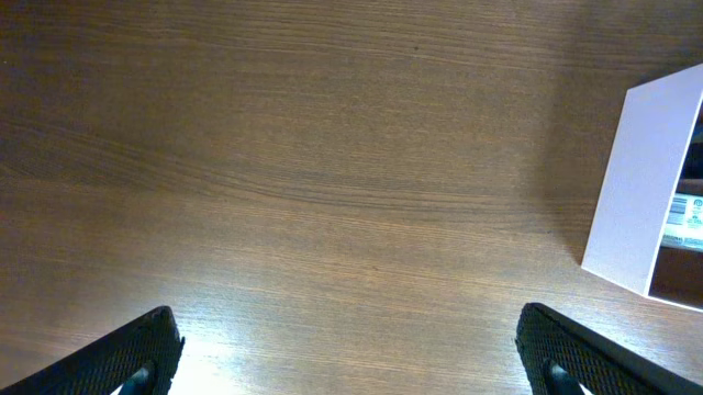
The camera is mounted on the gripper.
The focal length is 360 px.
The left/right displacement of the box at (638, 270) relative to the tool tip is 238 mm to the right.
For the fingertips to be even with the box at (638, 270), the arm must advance 167 mm.
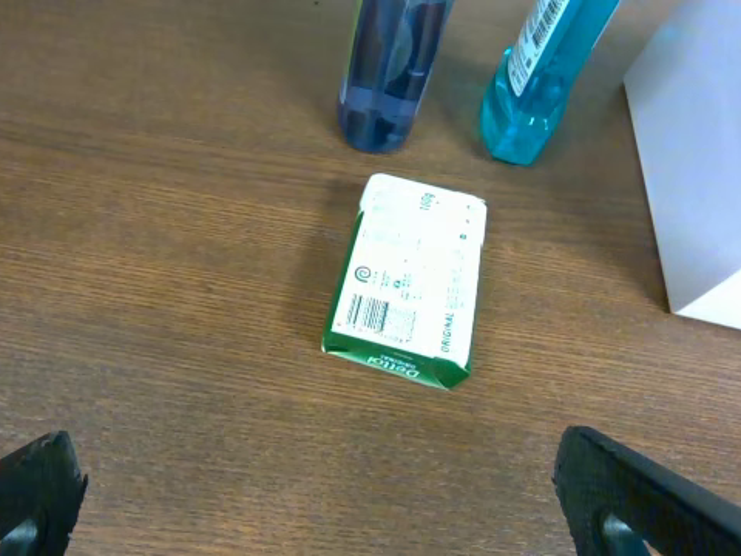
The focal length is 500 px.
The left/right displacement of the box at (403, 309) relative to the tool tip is 31 mm to the right.
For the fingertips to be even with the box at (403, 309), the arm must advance 99 mm.
